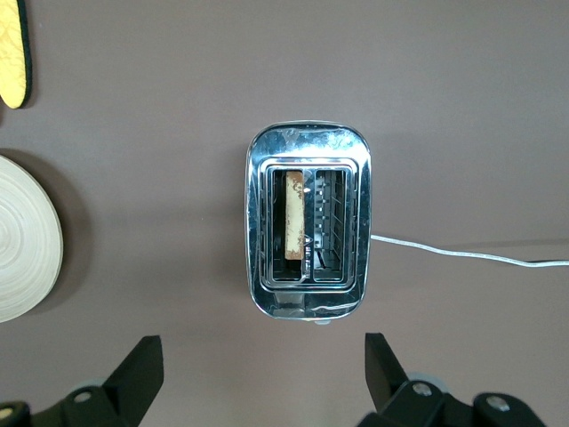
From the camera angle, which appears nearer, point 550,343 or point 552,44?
point 552,44

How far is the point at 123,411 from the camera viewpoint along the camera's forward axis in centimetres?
11.5

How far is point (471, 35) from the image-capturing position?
556 millimetres

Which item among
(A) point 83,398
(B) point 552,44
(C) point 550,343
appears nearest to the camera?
(A) point 83,398

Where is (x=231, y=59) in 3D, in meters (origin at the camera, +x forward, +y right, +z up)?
(0.564, -0.091, 0.256)

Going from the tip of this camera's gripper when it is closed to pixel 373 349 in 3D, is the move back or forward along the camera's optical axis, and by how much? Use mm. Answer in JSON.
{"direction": "back", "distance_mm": 27}

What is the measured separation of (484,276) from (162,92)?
0.65m

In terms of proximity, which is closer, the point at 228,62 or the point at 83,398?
the point at 83,398

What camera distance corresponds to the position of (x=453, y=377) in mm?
649

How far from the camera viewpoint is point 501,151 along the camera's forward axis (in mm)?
584

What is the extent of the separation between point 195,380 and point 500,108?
732 mm

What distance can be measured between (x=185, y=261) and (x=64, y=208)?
0.762 feet

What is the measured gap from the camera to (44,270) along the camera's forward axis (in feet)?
1.91

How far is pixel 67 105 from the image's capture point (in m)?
0.58

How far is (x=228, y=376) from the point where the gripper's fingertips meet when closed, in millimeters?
555

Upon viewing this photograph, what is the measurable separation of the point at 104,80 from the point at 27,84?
4.85 inches

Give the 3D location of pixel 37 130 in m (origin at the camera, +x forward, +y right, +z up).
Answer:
(0.583, -0.426, 0.145)

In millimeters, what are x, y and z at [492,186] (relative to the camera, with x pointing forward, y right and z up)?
(593, 357, 50)

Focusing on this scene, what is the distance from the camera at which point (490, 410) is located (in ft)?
0.30

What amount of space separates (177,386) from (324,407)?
287 millimetres

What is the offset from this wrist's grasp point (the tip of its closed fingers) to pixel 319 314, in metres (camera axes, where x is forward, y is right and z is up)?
(0.278, 0.053, -0.068)

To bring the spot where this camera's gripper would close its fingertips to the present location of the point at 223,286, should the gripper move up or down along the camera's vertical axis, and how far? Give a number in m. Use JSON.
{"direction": "down", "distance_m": 0.069}

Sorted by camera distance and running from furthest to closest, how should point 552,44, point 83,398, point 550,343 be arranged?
point 550,343 > point 552,44 > point 83,398

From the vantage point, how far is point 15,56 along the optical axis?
1.808 feet

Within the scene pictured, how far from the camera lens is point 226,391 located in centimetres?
65.6

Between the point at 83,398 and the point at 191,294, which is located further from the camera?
the point at 191,294

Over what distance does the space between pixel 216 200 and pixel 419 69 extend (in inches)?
15.92
